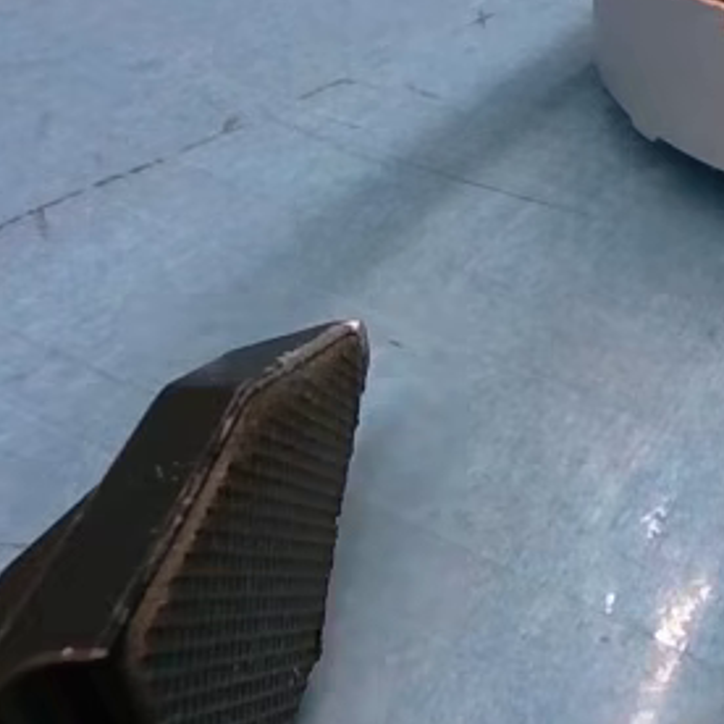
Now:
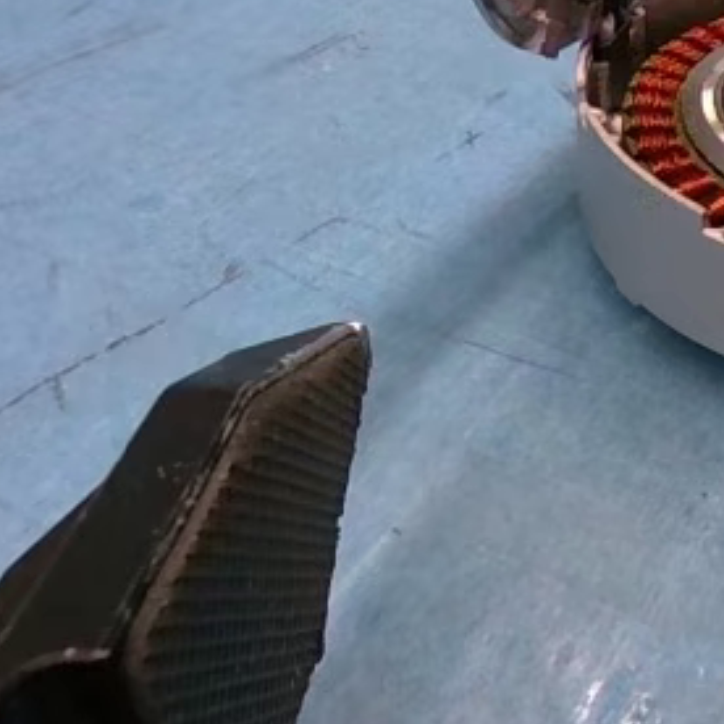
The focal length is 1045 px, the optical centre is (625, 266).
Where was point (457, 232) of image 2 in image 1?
[467, 93]
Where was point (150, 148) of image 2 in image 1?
[152, 22]
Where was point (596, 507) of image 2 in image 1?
[611, 327]
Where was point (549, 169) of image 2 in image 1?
[563, 42]
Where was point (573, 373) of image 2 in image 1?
[586, 212]
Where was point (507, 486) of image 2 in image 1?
[516, 307]
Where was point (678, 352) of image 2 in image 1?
[697, 196]
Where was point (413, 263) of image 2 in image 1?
[420, 118]
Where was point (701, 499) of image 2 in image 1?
out of view
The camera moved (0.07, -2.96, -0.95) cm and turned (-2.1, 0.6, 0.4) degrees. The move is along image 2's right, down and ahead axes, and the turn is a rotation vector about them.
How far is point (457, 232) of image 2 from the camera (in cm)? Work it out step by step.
Same point in image 1: (467, 93)
Lens distortion: small
Corrected for the turn = (467, 93) rotated by (2.1, -0.6, -0.4) degrees = (453, 54)
Parallax in y = 54 − 232 = -178 px
Pixels from centre = 54 − 266 = -212 px
Depth = (focal length × move down − pixels from centre × move ahead) / parallax = (1045 × (-2.96) − (-212) × (-0.95)) / (-178) = (-3093.2 − 201.4) / (-178) = -3294.6 / (-178) = 18.5 cm
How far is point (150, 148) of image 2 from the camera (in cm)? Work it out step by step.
Same point in image 1: (152, 22)
Lens distortion: small
Corrected for the turn = (152, 22) rotated by (2.1, -0.6, -0.4) degrees = (132, -17)
Parallax in y = -17 − 148 = -165 px
Pixels from centre = -17 − 266 = -283 px
Depth = (focal length × move down − pixels from centre × move ahead) / parallax = (1045 × (-2.96) − (-283) × (-0.95)) / (-165) = (-3093.2 − 268.85) / (-165) = -3362.05 / (-165) = 20.4 cm
